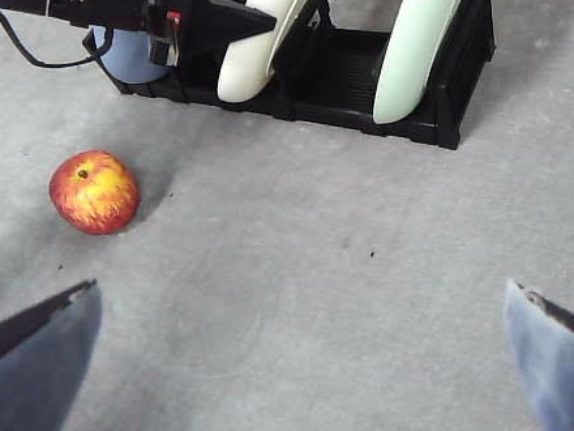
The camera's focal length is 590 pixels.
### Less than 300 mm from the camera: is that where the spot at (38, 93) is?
no

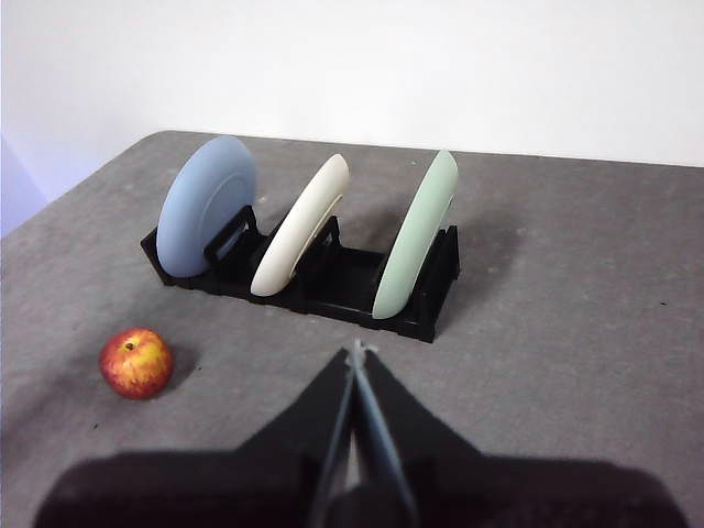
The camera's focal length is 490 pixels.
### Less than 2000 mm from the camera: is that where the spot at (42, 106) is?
yes

